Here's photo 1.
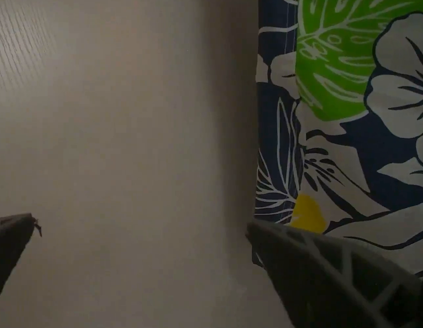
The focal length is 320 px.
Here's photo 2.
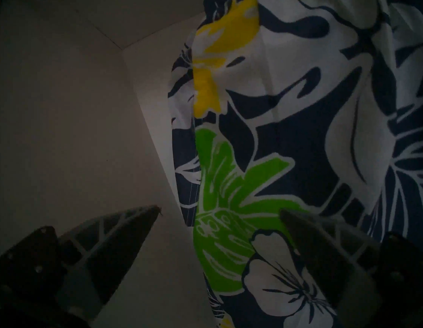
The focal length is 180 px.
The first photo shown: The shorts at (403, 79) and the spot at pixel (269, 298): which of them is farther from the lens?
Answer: the spot at pixel (269, 298)
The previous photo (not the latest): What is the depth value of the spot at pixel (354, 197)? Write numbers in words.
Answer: two hundred ninety-four millimetres
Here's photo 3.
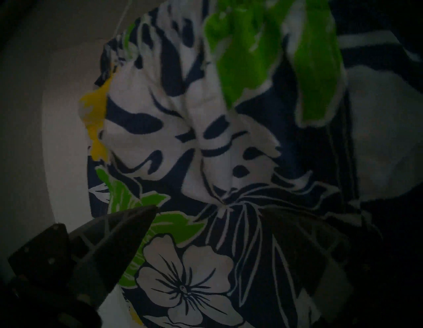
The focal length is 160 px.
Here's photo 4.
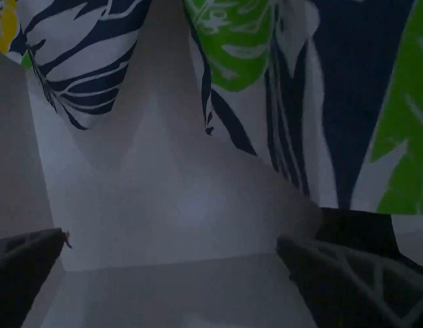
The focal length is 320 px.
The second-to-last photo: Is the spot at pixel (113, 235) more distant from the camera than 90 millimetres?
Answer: no
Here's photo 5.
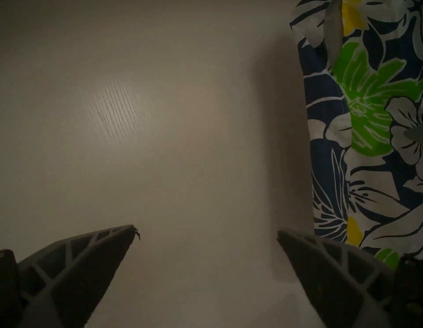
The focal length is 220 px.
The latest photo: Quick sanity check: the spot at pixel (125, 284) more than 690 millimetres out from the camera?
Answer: no
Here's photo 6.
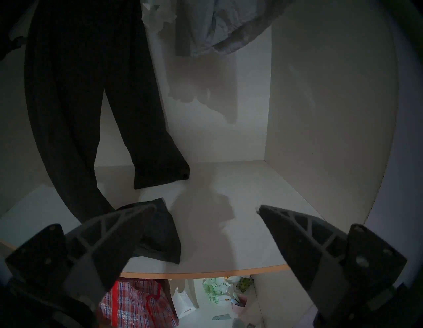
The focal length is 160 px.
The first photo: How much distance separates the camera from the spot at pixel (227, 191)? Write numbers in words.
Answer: three hundred ninety-seven millimetres
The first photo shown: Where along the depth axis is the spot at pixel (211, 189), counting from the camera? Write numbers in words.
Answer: three hundred eighty-four millimetres
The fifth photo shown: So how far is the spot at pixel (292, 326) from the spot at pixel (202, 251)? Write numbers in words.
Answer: three hundred eight millimetres
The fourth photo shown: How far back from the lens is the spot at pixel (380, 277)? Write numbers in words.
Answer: eighty millimetres
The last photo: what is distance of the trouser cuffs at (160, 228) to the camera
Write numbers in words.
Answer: three hundred forty-two millimetres
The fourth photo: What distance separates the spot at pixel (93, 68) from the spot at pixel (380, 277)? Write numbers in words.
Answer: two hundred forty-nine millimetres
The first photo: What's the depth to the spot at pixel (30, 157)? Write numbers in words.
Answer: two hundred sixty-seven millimetres
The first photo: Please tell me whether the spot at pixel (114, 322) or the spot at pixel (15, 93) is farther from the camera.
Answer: the spot at pixel (114, 322)
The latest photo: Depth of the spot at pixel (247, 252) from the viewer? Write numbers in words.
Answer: two hundred eighty-five millimetres
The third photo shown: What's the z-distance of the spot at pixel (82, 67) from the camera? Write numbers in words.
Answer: two hundred forty-eight millimetres
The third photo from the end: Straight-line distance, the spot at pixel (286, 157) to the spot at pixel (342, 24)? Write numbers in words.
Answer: ninety-three millimetres
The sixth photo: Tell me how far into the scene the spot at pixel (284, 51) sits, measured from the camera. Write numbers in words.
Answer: four hundred seventy-eight millimetres
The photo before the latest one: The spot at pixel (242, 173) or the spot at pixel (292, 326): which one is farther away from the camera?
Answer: the spot at pixel (292, 326)
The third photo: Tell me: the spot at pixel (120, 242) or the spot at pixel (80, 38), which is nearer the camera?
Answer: the spot at pixel (120, 242)
